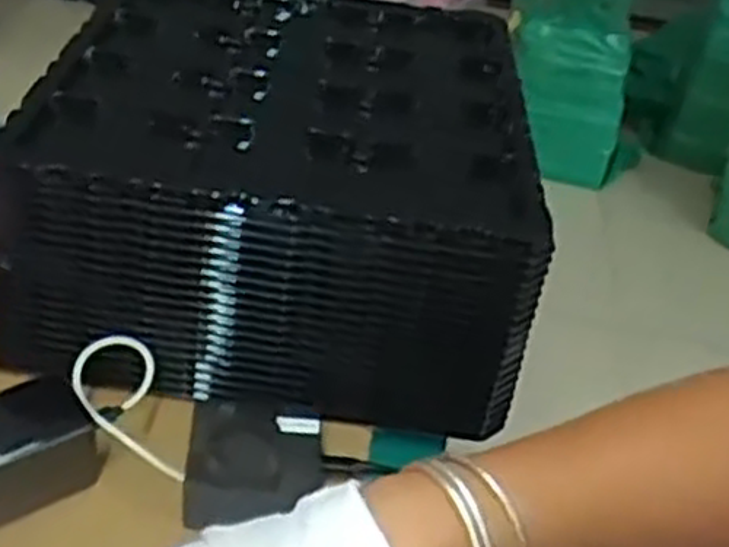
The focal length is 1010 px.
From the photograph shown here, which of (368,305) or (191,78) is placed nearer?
(368,305)

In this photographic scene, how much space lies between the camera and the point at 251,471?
56.4 cm

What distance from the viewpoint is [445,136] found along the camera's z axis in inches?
26.25

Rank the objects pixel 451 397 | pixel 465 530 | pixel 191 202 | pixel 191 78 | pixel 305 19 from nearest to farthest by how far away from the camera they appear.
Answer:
pixel 465 530 → pixel 191 202 → pixel 451 397 → pixel 191 78 → pixel 305 19

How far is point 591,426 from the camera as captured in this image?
0.452m

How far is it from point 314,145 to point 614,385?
1711 millimetres

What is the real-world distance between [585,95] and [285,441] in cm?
209.3

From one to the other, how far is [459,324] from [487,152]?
4.80 inches

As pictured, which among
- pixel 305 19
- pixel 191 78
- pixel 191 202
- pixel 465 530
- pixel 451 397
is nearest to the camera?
pixel 465 530

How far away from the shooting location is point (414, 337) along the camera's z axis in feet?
2.041

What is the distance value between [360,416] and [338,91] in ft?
0.773

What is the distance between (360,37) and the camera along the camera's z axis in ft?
2.703

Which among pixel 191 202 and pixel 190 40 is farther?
pixel 190 40

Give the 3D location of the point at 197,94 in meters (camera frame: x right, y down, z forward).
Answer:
(-0.117, -0.126, 0.696)

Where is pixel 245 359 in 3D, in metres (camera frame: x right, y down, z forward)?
(-0.075, 0.054, 0.639)

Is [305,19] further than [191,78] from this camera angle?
Yes

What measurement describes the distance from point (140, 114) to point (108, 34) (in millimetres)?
126

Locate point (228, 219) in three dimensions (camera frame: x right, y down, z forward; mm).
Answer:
(-79, -31, 581)

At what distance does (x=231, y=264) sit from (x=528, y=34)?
78.20 inches

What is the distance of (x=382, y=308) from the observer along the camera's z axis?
612 millimetres

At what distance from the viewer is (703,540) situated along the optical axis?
443 millimetres

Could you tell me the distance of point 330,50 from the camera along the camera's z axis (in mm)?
799

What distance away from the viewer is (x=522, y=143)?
689 mm
